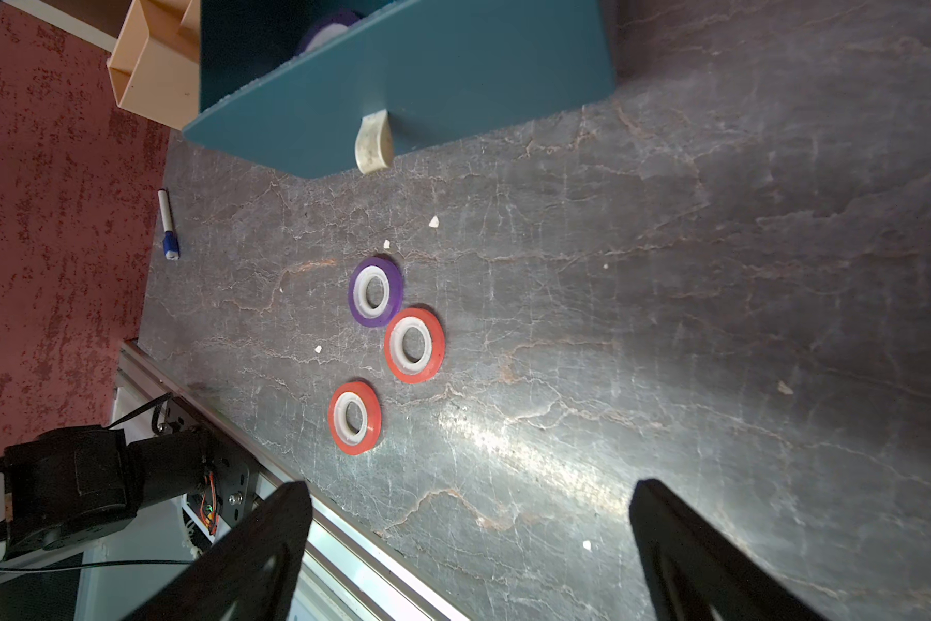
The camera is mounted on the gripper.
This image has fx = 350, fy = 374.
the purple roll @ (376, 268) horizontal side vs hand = Left.
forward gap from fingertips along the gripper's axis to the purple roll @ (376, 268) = 20.1 cm.
